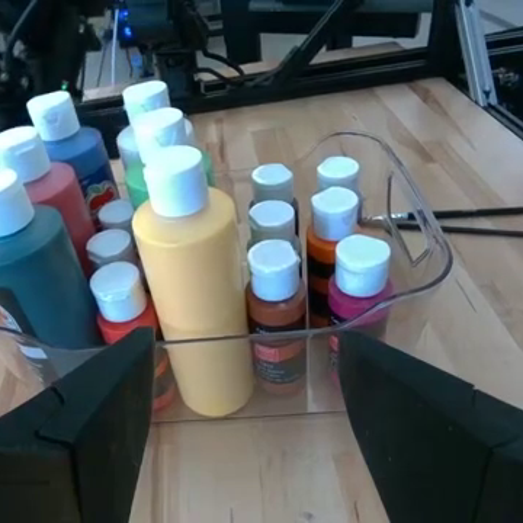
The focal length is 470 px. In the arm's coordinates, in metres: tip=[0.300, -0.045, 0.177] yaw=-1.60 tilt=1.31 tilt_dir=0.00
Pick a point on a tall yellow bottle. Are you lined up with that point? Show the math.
Tall yellow bottle: pixel (188, 297)
Where the gripper would land if it went straight down: below the picture
Offset right in the picture ≈ -0.026 m
Offset up in the picture ≈ 0.094 m
Picture right, in the arm's axes = (cos(yaw), sin(yaw)) = (cos(-1.60), sin(-1.60)) = (-0.029, -1.000)
Picture up, in the arm's axes = (-sin(yaw), cos(yaw)) = (1.000, -0.029)
Move = offset right * picture right + offset up * picture up = -0.026 * (-0.029, -1.000) + 0.094 * (1.000, -0.029) = (0.095, 0.023) m
Goal = tip + move = (0.300, -0.045) + (0.095, 0.023) = (0.395, -0.022) m
Length of the move = sqrt(0.095^2 + 0.023^2) = 0.098 m
Lined up (within 0.02 m)? 0.098 >= 0.02, so no
